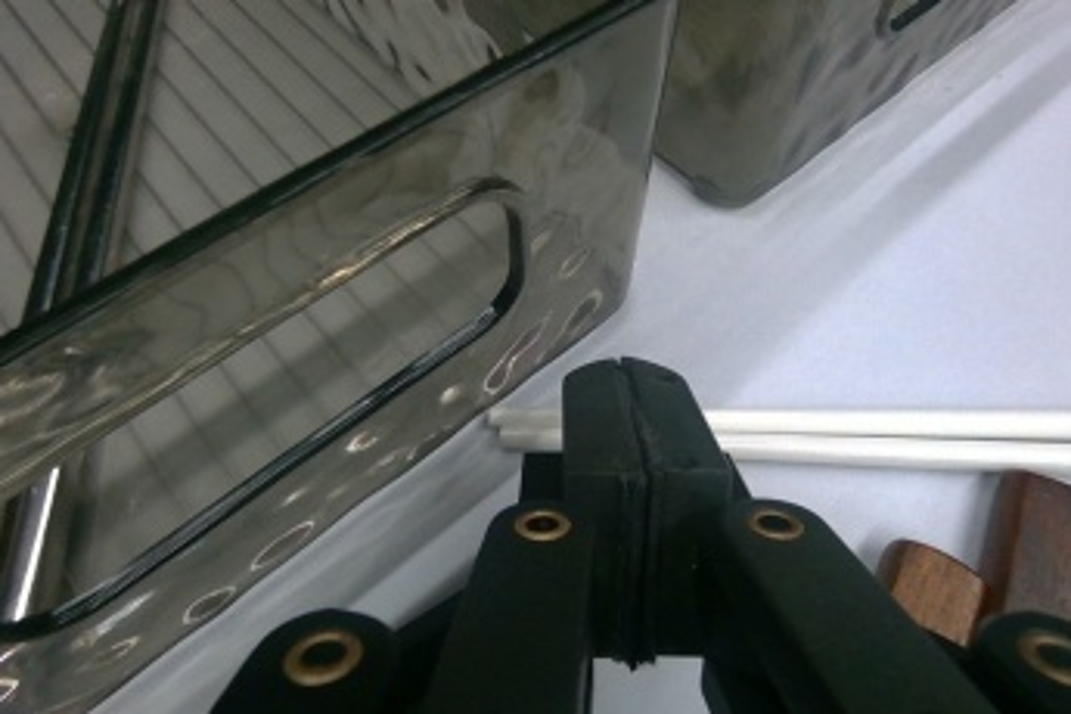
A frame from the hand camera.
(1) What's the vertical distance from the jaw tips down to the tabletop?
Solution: ~0.025 m.
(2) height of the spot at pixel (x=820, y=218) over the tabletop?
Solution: ~0.000 m.
